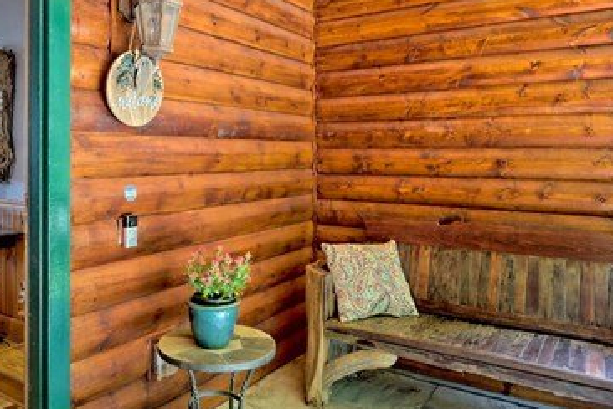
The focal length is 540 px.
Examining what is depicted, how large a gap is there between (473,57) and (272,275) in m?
1.81

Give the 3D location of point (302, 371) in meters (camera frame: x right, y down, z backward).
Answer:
(-0.04, 1.05, -3.50)

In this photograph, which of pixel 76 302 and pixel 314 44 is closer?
pixel 76 302

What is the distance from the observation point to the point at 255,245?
3244 mm

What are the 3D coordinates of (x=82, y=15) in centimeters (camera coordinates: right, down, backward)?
(-91, -77, -204)

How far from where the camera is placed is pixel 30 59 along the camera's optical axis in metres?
1.91

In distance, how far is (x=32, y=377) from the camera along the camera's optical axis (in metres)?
1.99

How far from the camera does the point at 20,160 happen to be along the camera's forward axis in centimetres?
379

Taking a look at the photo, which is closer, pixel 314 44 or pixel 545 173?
pixel 545 173

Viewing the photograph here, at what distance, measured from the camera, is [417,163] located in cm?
351

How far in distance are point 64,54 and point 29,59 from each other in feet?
0.45

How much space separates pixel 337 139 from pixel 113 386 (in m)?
2.20

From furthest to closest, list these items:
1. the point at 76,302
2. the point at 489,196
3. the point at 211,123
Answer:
the point at 489,196 > the point at 211,123 > the point at 76,302

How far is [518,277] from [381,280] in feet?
2.39

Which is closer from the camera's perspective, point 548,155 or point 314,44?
point 548,155

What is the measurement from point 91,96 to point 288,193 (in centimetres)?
170

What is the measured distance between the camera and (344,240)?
12.4 ft

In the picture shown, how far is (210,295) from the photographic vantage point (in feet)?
7.31

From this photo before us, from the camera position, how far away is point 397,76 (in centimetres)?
352

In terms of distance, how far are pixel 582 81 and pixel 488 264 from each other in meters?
1.11

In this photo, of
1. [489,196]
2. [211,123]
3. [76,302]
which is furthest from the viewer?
[489,196]

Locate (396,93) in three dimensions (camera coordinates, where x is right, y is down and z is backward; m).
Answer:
(0.57, -0.73, -3.54)

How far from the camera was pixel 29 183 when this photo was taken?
198 centimetres
